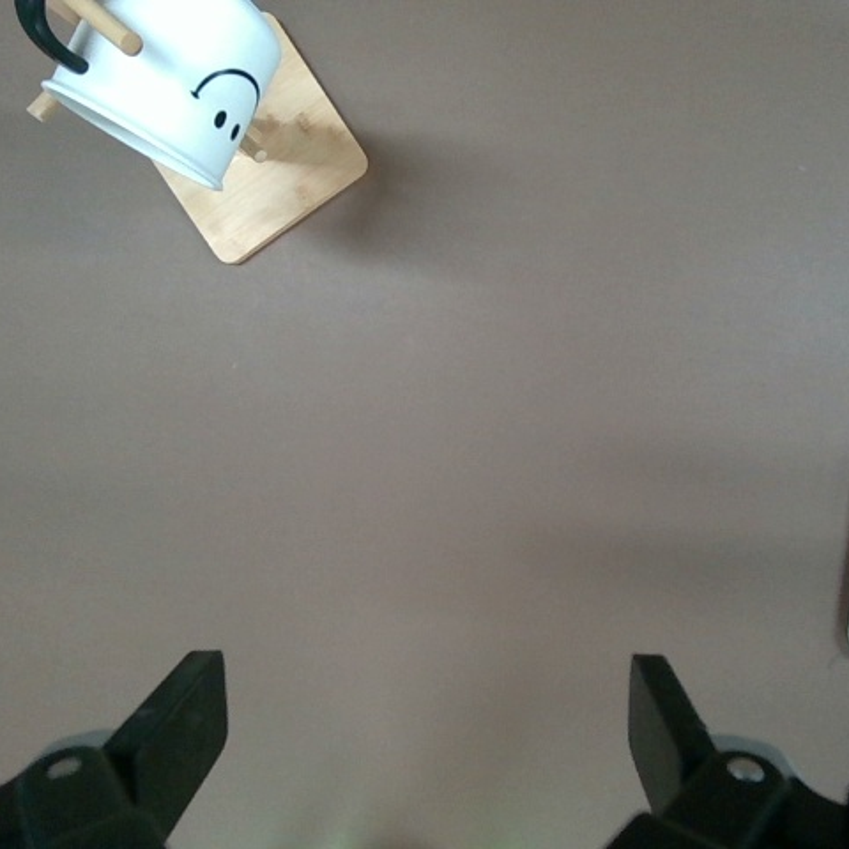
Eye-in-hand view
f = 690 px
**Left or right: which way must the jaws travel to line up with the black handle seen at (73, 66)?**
left

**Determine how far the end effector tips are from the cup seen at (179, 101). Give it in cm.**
30.9 centimeters

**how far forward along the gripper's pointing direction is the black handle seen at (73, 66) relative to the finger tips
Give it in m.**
0.168 meters

